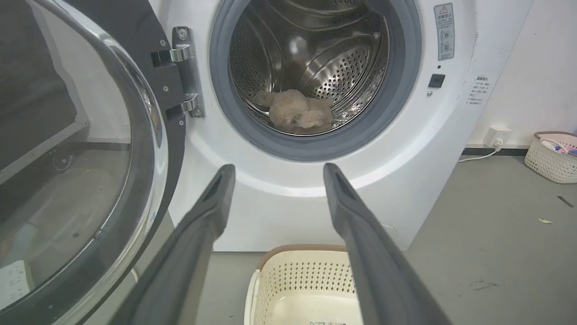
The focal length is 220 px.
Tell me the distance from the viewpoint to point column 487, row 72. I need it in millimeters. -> 338 millimeters
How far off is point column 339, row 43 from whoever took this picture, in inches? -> 26.2 inches
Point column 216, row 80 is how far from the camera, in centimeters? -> 36.0 centimeters
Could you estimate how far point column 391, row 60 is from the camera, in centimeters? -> 38.0 centimeters
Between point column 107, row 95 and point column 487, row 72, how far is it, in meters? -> 0.523 meters
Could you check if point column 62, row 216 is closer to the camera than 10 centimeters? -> no
